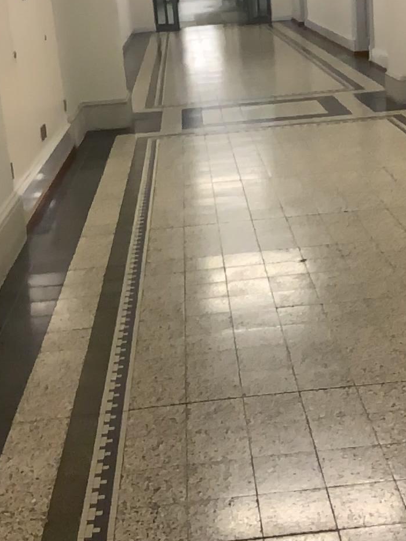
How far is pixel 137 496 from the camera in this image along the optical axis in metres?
2.76

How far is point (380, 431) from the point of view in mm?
2967

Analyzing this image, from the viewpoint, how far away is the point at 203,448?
2.97 m

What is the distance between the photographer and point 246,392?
130 inches

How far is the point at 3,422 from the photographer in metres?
3.25

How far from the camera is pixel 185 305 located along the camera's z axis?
4.11m

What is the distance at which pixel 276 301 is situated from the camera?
4.06 meters

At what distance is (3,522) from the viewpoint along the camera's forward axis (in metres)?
2.71

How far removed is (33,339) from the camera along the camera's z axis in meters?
3.89
